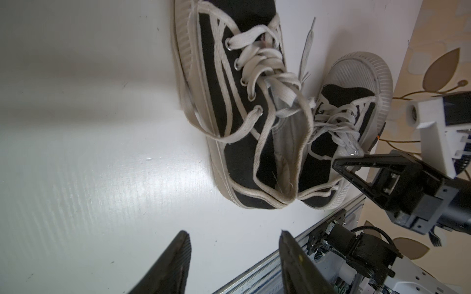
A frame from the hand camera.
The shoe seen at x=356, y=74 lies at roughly 9 inches from the camera.
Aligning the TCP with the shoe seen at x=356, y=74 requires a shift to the right.
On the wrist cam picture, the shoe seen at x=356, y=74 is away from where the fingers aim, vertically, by 3 inches up.
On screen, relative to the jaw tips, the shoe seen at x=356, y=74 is higher.
